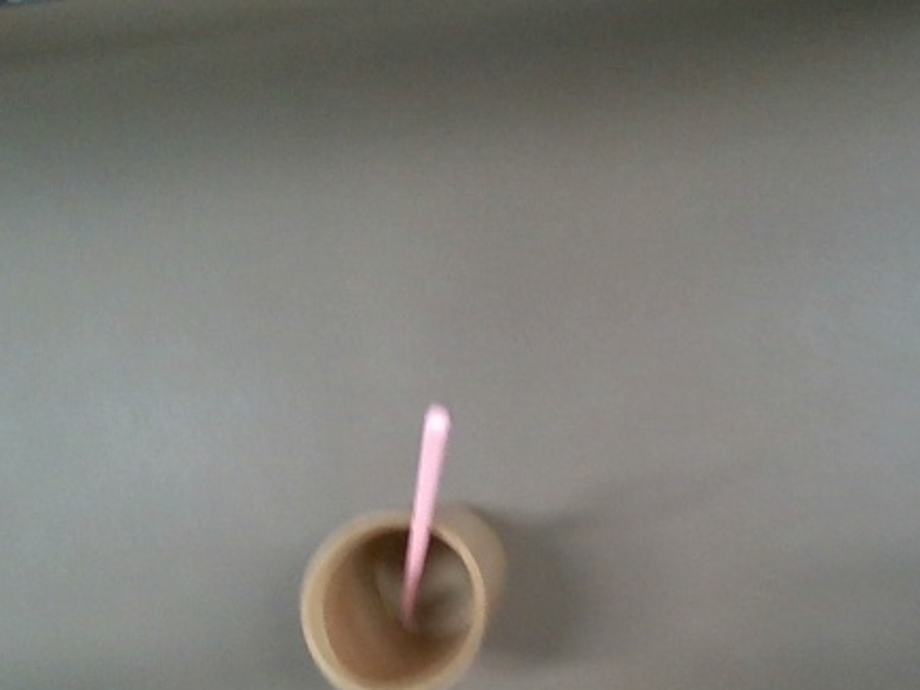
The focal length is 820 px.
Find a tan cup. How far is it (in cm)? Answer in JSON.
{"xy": [389, 665], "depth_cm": 39.8}
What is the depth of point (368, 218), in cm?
47.7
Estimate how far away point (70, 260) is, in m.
0.485
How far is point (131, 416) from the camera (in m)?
0.484
